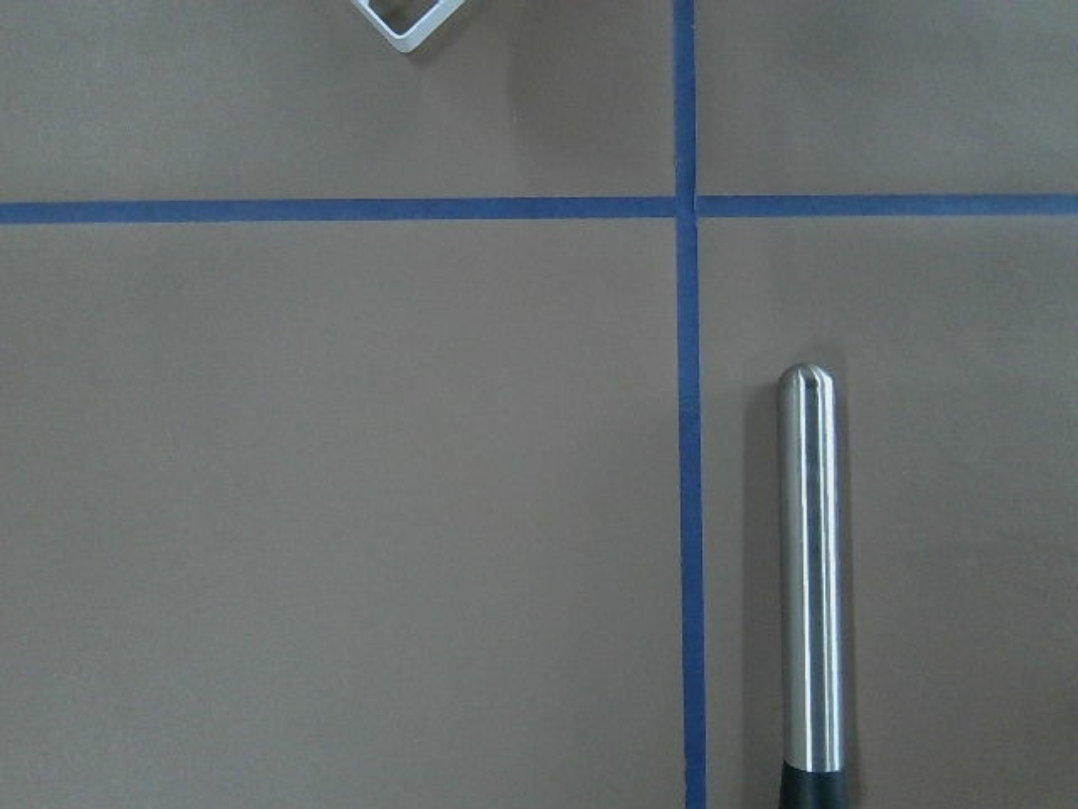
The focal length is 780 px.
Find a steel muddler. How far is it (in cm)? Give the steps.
Pixel: (812, 590)
Edges: (782, 587), (843, 587)
Span in pixels = 843 - 782 = 61 px
Physical span ~ 2.6 cm
Distance = focal length * physical span / span in pixels = 780 * 2.6 / 61 = 33.2 cm
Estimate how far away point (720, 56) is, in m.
0.362
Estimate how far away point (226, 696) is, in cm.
35.3
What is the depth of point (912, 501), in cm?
35.7
